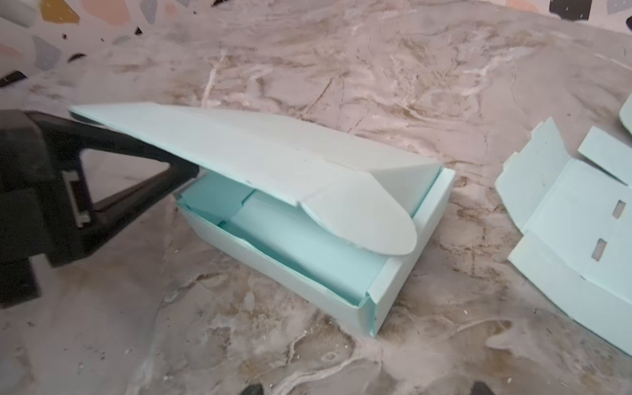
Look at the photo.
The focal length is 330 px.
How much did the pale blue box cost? Can't tell from a photo.
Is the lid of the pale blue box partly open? Yes, the lid is partly open.
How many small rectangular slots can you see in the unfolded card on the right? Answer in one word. Two
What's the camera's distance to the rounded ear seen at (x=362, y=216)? Maybe 11.9 centimeters.
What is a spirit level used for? Checking whether a surface is level.
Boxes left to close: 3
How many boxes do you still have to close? I still have 3 boxes to close.
